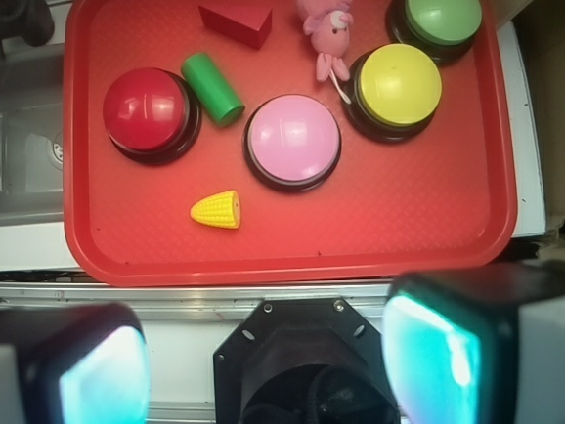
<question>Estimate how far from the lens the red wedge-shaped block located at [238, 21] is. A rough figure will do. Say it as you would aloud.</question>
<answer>Two hundred seventy-one millimetres</answer>
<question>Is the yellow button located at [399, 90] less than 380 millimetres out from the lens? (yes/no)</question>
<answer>Yes</answer>
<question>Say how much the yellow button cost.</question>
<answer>Can't tell its price from the photo.</answer>
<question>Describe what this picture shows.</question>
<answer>A wrist or gripper camera looks down at a red tray holding several round coloured buttons, a few toy blocks, a corn-shaped piece and a pink toy, with glowing gripper fingers at the bottom.</answer>
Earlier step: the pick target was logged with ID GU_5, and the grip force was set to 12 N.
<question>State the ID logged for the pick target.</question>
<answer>GU_5</answer>
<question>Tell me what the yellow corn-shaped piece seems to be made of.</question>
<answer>It seems to be made of plastic, though it could be painted wood.</answer>
